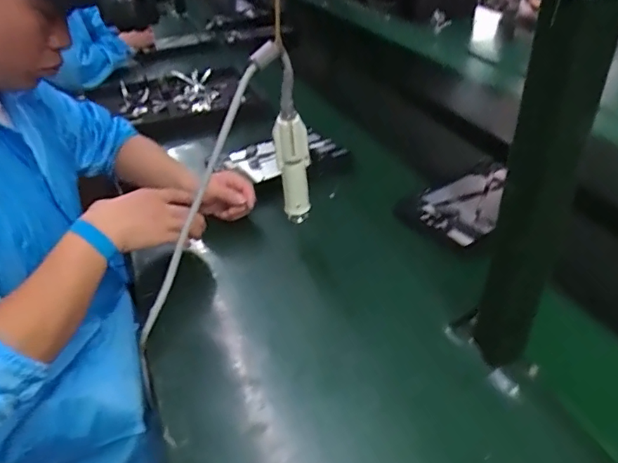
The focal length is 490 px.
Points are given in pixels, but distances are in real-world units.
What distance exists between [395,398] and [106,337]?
46.7cm

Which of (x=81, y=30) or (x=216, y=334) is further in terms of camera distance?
(x=81, y=30)

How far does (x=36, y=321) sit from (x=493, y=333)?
51.5cm

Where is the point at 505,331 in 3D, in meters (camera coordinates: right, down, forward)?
(0.210, 0.107, 0.530)

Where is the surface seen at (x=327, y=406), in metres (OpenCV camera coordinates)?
(0.020, 0.192, 0.543)

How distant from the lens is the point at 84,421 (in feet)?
2.426

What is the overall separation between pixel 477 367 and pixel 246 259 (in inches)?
14.66

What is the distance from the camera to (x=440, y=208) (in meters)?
0.796

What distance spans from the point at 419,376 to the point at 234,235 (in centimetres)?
37.6

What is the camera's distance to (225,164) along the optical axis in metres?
0.940

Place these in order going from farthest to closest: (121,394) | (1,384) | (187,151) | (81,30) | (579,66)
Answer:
1. (81,30)
2. (187,151)
3. (121,394)
4. (1,384)
5. (579,66)

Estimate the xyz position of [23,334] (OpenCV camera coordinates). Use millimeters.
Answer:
(-330, 120, 572)

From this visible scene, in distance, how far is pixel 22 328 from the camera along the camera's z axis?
56.9 cm

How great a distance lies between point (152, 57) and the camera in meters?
1.712

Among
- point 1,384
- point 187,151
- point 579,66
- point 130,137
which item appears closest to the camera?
point 579,66

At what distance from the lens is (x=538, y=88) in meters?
0.394

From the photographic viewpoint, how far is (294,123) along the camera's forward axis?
64.4 centimetres

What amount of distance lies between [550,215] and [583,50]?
0.150 meters

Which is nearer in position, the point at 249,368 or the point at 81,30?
the point at 249,368

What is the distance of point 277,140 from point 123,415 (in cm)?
48.3

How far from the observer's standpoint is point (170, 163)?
105.3cm

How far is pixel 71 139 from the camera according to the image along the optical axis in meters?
0.882

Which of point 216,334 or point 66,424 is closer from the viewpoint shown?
point 216,334
